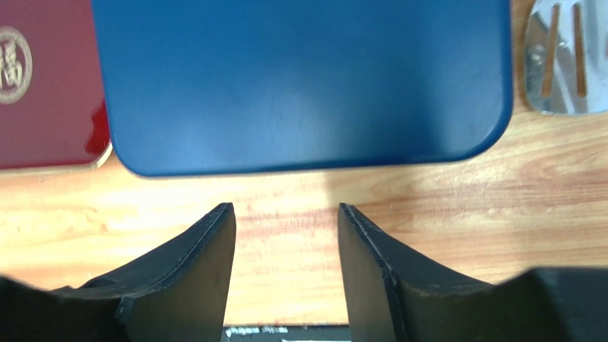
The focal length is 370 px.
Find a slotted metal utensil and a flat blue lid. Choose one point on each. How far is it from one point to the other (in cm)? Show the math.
Slotted metal utensil: at (579, 46), depth ~ 17.2 cm
Flat blue lid: at (295, 63), depth ~ 15.2 cm
Difference across the image ~ 13.5 cm
Depth difference = 17.2 - 15.2 = 2.0 cm
Straight-line distance = sqrt(difference across the image**2 + depth difference**2) = sqrt(13.5**2 + 2.0**2) = 13.6 cm
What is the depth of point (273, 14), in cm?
15.2
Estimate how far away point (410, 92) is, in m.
0.142
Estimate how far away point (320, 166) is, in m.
0.155
